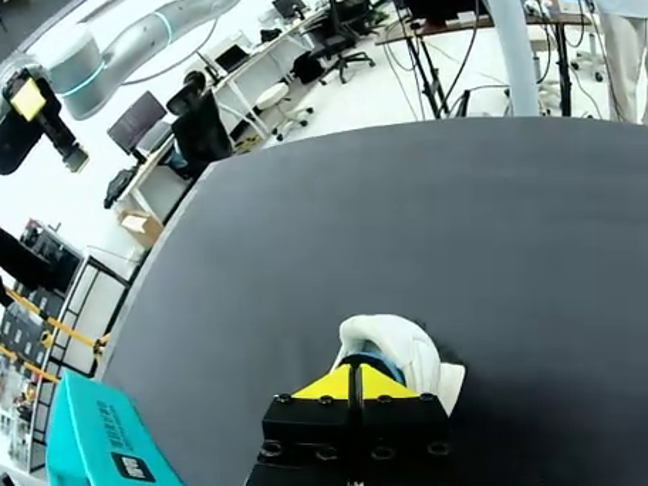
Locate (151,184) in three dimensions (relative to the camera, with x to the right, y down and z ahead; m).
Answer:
(-1.743, -0.592, 2.617)

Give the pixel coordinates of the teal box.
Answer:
(120, 473)

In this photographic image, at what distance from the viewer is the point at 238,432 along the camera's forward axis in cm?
31.0

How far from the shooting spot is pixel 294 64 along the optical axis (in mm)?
3253

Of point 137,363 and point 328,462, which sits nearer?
point 328,462

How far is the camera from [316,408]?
78mm

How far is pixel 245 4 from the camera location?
298.4 centimetres

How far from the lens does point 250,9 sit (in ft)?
10.05

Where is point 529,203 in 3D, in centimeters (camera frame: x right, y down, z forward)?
(23.0, -4.7, 28.0)

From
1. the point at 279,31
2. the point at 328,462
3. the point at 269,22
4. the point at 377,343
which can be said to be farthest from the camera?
the point at 269,22

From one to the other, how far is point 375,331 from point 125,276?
3.20 m

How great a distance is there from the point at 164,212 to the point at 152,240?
84.8 centimetres

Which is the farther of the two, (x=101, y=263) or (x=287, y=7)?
(x=287, y=7)

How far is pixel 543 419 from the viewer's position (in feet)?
0.54

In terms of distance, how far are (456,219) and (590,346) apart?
20.7 centimetres

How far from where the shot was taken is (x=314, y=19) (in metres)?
3.18

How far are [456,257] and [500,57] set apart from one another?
7.961 ft

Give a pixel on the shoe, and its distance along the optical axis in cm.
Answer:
(398, 343), 16.2 cm

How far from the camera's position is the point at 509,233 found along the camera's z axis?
27.7 cm
